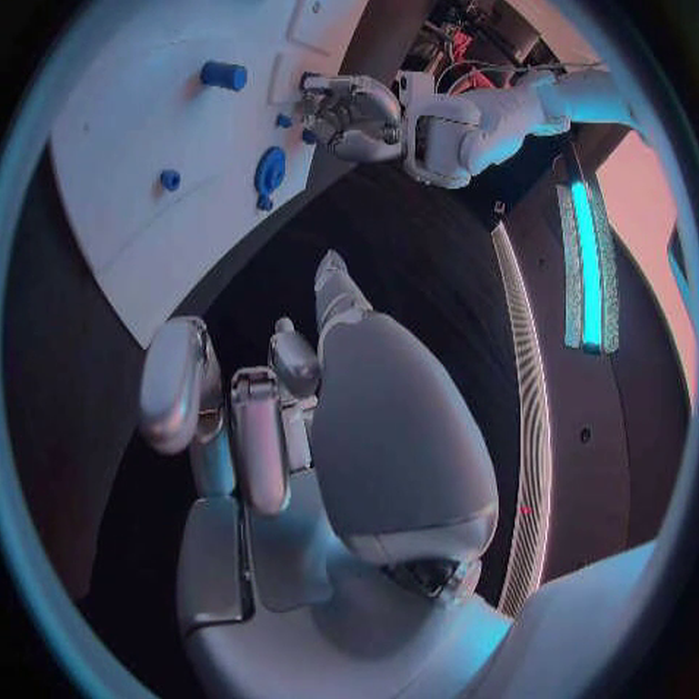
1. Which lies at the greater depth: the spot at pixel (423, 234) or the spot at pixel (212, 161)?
the spot at pixel (423, 234)
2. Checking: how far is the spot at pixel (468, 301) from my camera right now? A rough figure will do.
1.3m
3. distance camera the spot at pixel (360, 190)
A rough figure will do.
1.2m
